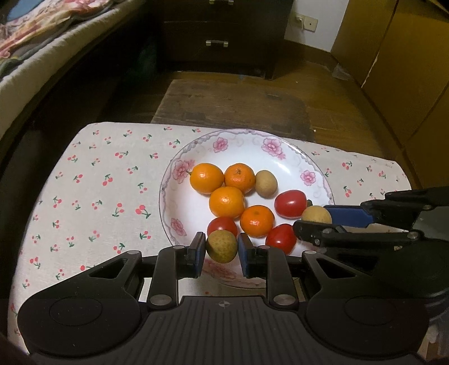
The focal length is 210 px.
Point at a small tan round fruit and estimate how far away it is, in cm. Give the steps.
Position in the image: (222, 242)
Opposite edges: (221, 230), (221, 263)
Apparent size = 263 − 230 = 33 px
Physical size ≈ 2.4 cm
Distance from the camera = focal length × physical size ÷ apparent size = 210 × 2.4 ÷ 33 = 15.3 cm
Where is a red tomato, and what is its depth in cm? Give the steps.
Position in the image: (290, 203)
Opposite edges: (290, 190), (290, 218)
Apparent size = 218 − 190 = 28 px
Physical size ≈ 3.0 cm
Distance from the camera = focal length × physical size ÷ apparent size = 210 × 3.0 ÷ 28 = 22.5 cm
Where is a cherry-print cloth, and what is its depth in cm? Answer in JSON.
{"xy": [95, 209], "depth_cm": 21.2}
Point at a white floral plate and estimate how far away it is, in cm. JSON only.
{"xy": [186, 214], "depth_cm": 21.1}
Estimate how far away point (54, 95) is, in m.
0.251
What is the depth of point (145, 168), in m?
0.250
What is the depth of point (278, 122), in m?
0.338
